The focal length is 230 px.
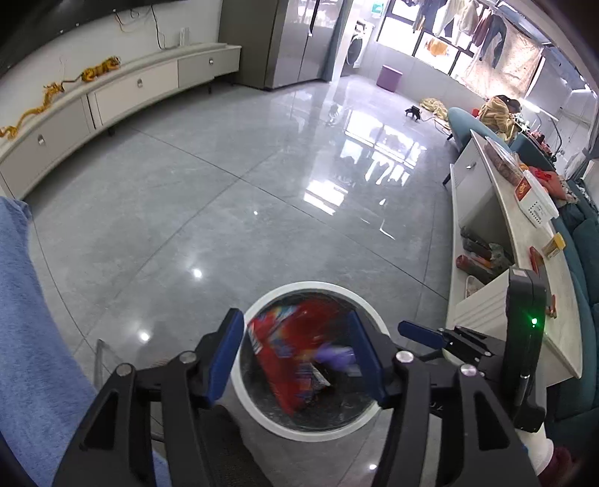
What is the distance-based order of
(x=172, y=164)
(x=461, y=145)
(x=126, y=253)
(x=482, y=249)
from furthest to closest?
1. (x=461, y=145)
2. (x=172, y=164)
3. (x=482, y=249)
4. (x=126, y=253)

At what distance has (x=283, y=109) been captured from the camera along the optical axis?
1.304 meters

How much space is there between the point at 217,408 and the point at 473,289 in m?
0.775

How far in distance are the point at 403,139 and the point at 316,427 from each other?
1.772 metres

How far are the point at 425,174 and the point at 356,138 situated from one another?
47.5cm

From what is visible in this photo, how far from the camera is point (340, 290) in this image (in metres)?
0.360

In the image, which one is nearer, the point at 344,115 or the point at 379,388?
the point at 379,388

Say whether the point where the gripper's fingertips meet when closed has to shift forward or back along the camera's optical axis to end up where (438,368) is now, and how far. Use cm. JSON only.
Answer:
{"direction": "back", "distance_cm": 5.3}

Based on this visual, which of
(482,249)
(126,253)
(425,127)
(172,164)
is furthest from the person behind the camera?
(425,127)

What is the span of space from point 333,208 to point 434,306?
0.517m

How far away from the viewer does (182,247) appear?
638mm

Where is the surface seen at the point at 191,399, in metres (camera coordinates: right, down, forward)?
(-0.039, 0.055, 0.066)

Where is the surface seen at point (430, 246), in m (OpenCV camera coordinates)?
(0.559, -0.023, 0.843)

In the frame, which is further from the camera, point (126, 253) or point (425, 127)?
point (425, 127)

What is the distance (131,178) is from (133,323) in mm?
634

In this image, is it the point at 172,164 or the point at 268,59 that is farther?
the point at 268,59

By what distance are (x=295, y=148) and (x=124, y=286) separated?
0.929 metres

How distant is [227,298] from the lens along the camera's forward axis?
1.921 feet

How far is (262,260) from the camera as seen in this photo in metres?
0.667

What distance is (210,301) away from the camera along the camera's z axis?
571mm

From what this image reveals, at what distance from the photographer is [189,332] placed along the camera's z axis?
514 mm

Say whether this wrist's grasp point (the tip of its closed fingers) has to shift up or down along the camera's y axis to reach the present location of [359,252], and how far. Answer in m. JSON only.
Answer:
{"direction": "up", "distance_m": 0.035}

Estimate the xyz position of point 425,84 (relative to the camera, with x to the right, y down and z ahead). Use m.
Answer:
(1.929, -2.505, 2.349)

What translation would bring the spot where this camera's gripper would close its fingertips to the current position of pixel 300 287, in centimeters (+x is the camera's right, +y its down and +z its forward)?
(0.7, 2.0, 22.2)

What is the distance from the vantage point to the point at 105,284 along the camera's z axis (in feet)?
1.692

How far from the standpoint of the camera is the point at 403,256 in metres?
0.779

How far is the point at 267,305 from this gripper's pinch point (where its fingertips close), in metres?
0.213
